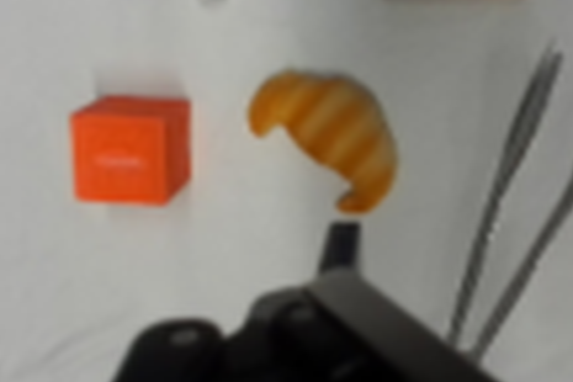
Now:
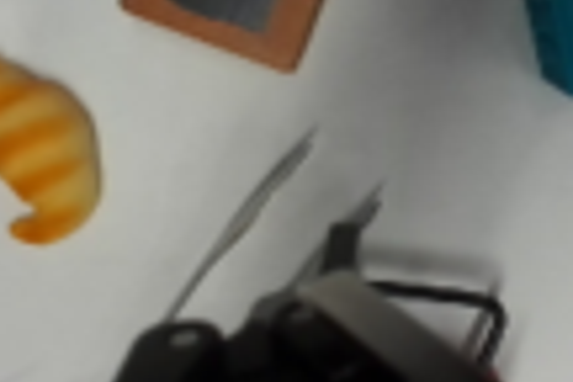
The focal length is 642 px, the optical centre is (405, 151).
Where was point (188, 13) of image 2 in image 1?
out of view
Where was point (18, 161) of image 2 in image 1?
[336, 148]
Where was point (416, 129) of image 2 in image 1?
out of view
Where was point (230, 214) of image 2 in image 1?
[503, 139]
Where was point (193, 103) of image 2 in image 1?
[448, 55]
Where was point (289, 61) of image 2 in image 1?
out of view
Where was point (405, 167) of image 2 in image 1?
out of view
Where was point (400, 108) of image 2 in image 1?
out of view
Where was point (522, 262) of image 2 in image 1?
out of view
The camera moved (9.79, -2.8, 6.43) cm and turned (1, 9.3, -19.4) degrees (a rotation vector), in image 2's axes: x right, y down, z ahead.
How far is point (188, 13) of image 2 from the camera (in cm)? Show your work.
Match in image 1: out of view, so can't triangulate
Estimated depth ~ 31.3 cm
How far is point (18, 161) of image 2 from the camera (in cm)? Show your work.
Match in image 1: (336, 148)
Lens distortion: small
Without the rotation = (336, 148) rotated by (-1, -9.3, 19.4) degrees = (233, 118)
Disparity in x = 233 - 18 = 215 px
Pixels from centre = 233 - 405 = -172 px
Depth = (focal length * move right - pixels from centre * move ahead) / disparity = (642 * 9.79 - (-172) * 6.43) / 215 = (6285.18 - (-1105.96)) / 215 = 7391.14 / 215 = 34.4 cm
